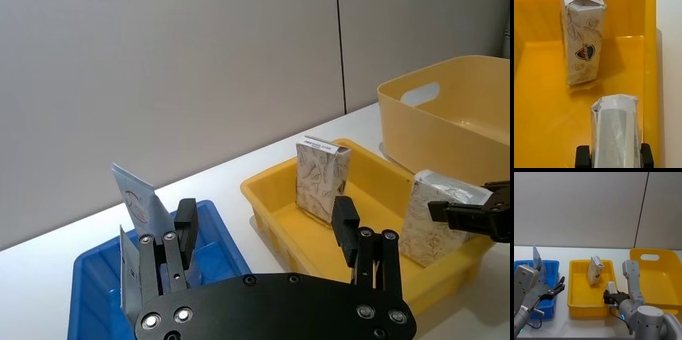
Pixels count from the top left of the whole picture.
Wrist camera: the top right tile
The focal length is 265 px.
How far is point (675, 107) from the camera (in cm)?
27.3
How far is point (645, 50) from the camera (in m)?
0.228
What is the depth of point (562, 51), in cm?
32.3
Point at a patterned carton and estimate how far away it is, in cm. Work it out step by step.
Pixel: (584, 40)
Opposite edges: (563, 22), (603, 18)
Size in pixels = √((603 - 563)² + (22 - 18)²) = 40 px
Actual size ≈ 3.4 cm
Distance = focal length · actual size / size in pixels = 265 · 3.4 / 40 = 22.5 cm
